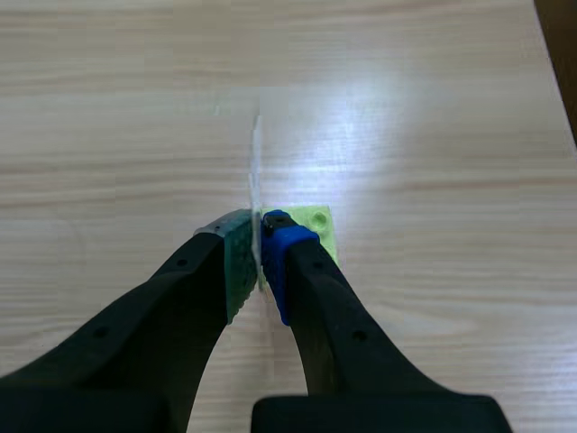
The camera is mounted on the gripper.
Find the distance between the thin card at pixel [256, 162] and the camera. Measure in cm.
Approx. 24 cm.
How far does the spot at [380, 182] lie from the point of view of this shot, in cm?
Approx. 24 cm.
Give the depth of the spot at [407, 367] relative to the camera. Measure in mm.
Approx. 60 mm.
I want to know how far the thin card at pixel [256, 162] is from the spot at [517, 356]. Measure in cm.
Approx. 20 cm.
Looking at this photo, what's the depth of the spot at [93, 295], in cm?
Approx. 22 cm.
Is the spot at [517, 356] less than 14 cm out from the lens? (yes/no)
No.
